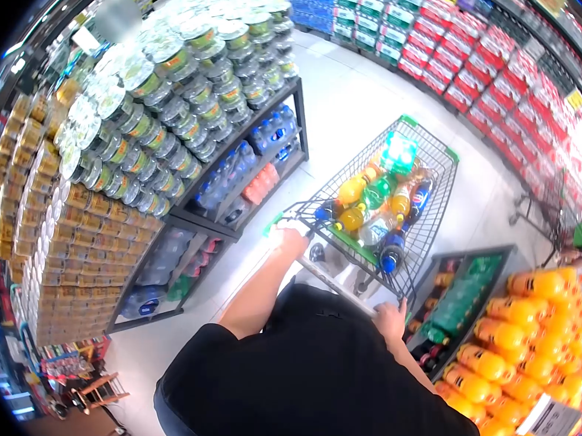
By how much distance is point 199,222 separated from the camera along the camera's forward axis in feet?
3.68

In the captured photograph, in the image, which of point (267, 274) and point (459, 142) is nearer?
point (267, 274)

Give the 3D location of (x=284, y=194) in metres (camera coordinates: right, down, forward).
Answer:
(-0.046, -0.173, 1.681)

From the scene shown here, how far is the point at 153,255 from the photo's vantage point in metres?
0.88

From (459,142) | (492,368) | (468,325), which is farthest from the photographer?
(459,142)

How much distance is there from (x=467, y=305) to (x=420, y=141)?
0.84m

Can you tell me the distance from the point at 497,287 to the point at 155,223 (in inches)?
55.52

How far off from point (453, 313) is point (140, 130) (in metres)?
1.41

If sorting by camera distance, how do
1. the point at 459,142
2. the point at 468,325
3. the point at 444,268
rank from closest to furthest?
1. the point at 468,325
2. the point at 444,268
3. the point at 459,142

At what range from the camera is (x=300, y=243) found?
634mm

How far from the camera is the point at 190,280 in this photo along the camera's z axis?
1.52 metres

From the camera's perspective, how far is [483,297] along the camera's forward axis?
27.30 inches

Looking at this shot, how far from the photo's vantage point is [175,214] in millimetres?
867

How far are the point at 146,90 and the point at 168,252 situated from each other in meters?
0.81

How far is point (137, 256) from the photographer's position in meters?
0.78

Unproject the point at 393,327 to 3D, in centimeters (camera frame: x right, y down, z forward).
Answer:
(28.0, 30.3, 53.3)

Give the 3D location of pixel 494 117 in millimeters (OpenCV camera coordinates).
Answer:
(1747, -921, 1245)

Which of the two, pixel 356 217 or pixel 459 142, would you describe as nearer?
pixel 356 217

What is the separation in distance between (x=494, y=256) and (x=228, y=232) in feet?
5.24

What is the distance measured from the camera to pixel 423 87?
5.441ft

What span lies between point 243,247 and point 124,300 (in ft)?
3.17

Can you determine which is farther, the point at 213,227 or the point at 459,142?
the point at 459,142

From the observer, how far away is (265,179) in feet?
4.45
